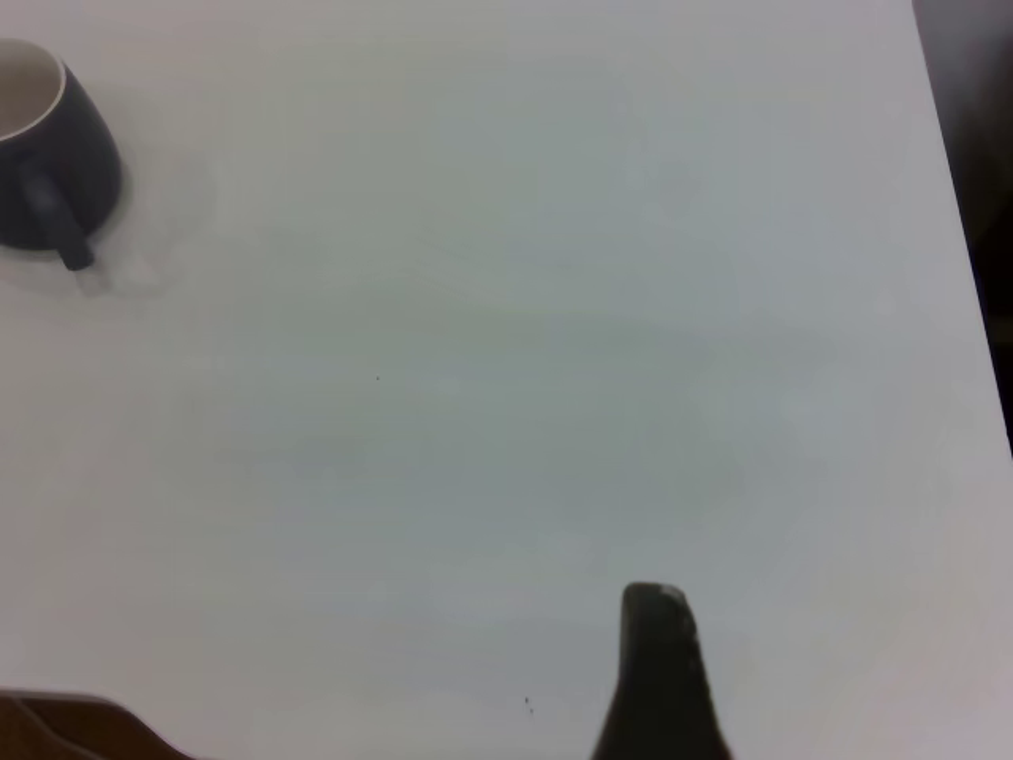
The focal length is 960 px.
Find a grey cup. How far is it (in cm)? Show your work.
Pixel: (54, 146)
Opposite edges: (61, 60), (61, 257)
Size in the image = 257 - 60 = 197 px
Physical size ≈ 10.4 cm
Distance = focal length * physical size / size in the image = 960 * 10.4 / 197 = 50.7 cm
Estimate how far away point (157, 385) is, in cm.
53.1
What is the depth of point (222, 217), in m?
0.587
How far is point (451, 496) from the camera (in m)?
0.503
